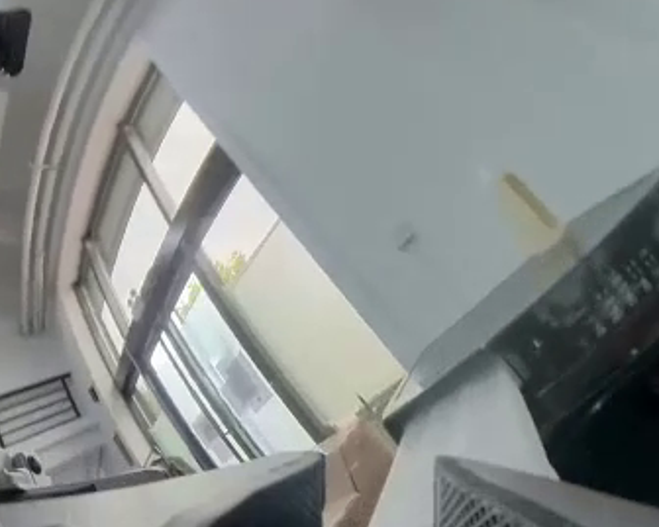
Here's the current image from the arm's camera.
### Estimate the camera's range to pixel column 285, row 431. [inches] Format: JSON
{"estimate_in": 81.0}

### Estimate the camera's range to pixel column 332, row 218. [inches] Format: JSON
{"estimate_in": 54.3}

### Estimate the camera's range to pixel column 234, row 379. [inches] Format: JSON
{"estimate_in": 90.8}

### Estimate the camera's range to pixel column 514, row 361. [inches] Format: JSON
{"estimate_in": 11.8}

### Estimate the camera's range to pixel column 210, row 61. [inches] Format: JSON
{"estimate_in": 71.8}

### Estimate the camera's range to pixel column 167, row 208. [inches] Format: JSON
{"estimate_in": 99.8}

